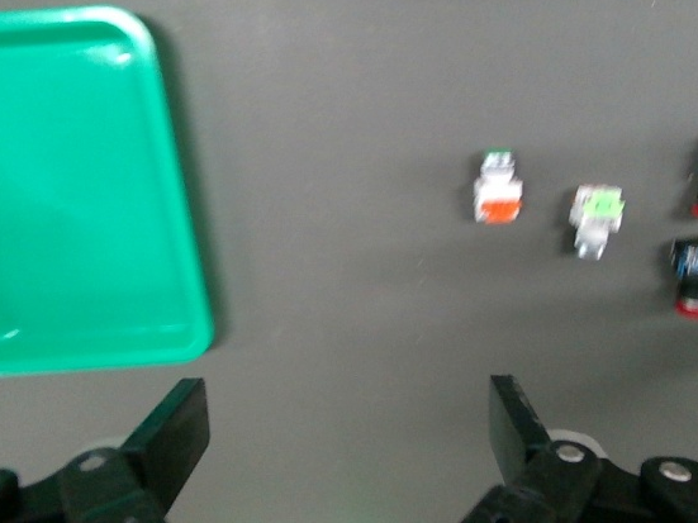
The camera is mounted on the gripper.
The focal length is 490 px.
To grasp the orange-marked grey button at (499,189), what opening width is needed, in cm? 4.3 centimetres
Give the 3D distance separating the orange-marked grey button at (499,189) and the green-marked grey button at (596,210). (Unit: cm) 9.2 centimetres
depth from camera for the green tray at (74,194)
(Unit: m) 0.467 metres
